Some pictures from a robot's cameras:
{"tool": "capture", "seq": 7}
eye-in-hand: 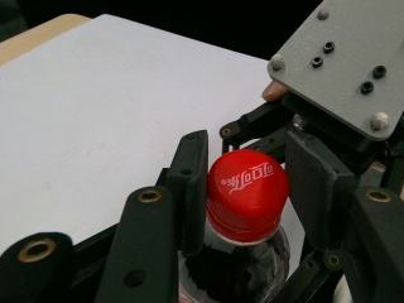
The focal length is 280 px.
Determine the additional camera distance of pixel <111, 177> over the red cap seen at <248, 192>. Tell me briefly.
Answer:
Roughly 22.6 centimeters.
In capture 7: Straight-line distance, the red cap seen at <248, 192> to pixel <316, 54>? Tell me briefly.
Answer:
Close to 7.0 centimeters.
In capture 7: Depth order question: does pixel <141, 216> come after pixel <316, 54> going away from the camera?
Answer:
no
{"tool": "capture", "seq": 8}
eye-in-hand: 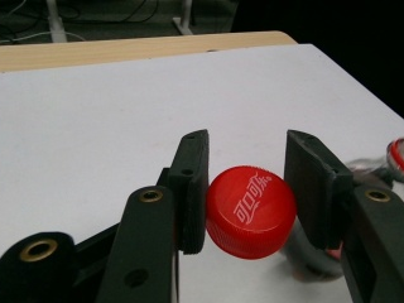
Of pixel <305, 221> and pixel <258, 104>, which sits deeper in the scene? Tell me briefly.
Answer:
The more distant is pixel <258, 104>.
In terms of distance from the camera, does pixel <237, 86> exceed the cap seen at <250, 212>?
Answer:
yes
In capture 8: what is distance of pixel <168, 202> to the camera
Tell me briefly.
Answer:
7.3 centimeters, roughly.
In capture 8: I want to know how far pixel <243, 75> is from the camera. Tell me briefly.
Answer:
It's roughly 46.8 centimeters from the lens.
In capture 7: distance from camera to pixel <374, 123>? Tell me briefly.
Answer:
10.4 centimeters or so.
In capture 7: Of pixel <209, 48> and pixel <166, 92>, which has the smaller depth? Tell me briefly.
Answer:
Pixel <166, 92>.
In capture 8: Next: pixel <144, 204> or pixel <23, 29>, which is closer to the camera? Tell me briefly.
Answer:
That's pixel <144, 204>.
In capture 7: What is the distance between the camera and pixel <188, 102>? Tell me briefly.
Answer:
It's about 41.5 centimeters away.
